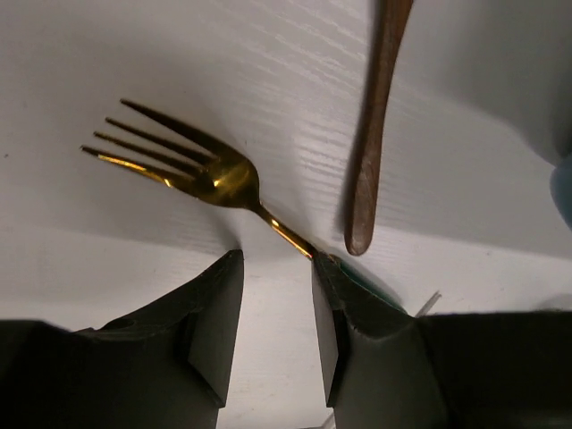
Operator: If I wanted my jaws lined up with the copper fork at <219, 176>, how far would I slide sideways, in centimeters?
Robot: 1.8 cm left
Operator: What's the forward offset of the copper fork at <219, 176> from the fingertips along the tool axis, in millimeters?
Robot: 5 mm
